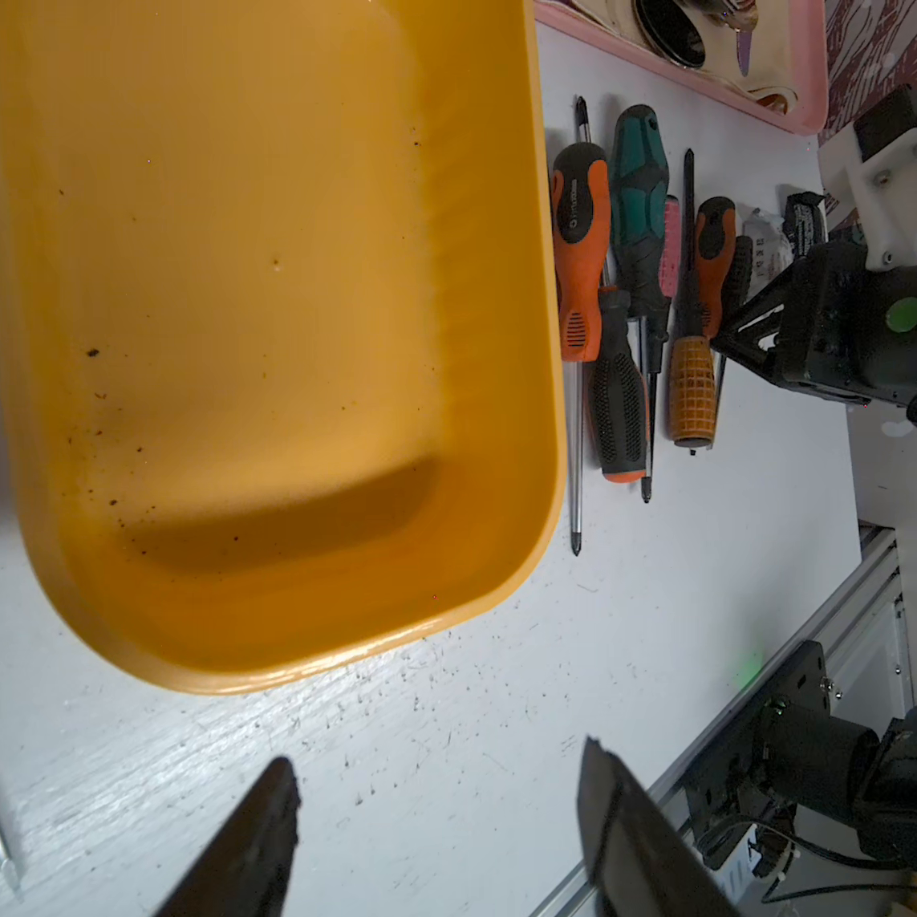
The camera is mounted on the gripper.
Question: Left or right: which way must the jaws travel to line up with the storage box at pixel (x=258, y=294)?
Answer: Left!

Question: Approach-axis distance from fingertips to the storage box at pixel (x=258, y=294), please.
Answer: 14.1 cm or so.

